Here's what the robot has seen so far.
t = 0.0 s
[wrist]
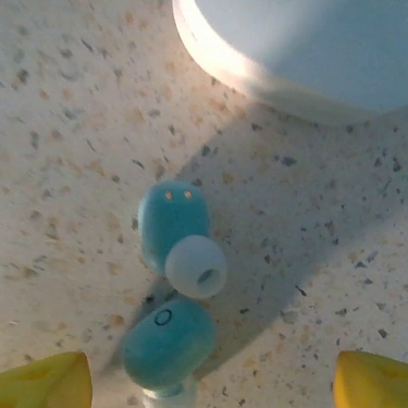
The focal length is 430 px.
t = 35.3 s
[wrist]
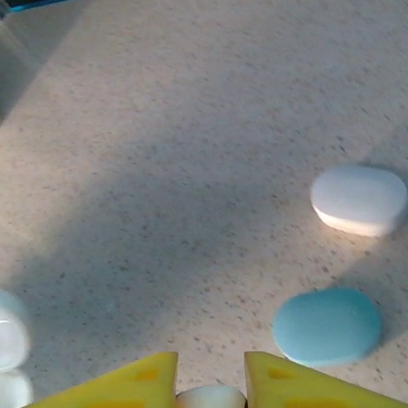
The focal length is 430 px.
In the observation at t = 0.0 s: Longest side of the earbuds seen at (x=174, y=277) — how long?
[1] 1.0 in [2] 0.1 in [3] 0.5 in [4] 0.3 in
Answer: [1] 1.0 in
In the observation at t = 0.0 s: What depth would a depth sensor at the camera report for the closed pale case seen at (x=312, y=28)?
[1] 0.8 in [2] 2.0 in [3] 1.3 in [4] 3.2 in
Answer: [4] 3.2 in
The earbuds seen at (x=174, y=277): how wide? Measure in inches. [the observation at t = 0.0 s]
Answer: 0.6 in.
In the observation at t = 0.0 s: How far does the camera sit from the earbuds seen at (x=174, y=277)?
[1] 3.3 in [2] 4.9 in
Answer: [1] 3.3 in
